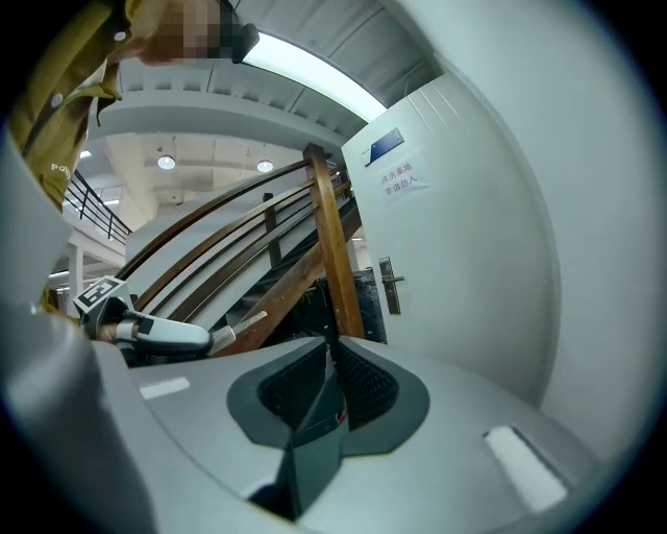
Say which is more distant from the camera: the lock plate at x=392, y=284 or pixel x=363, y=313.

Pixel x=363, y=313.

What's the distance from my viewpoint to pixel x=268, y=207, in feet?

3.2 feet.

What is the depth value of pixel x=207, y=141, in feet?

6.1 feet.

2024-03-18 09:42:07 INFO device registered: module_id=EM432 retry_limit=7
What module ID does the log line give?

The log line gives the module ID as EM432.

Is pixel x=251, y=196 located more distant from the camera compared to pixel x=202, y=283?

Yes.

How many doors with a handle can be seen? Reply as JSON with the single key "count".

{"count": 1}

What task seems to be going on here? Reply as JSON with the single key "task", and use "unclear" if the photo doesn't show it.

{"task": "unclear"}

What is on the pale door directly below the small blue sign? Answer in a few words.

A white paper with red writing

